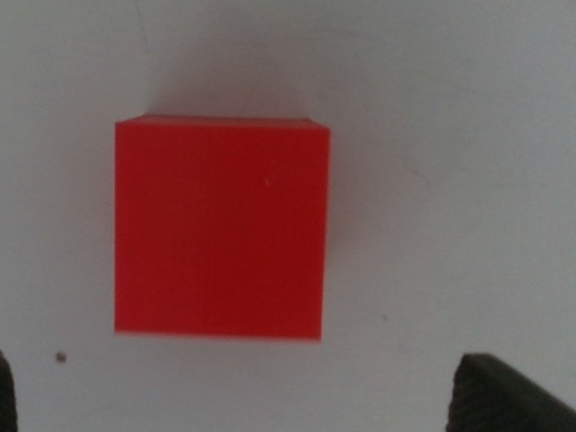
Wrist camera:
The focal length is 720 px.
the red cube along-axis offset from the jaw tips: 0.06 metres
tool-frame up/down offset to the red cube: Up 0.02 metres
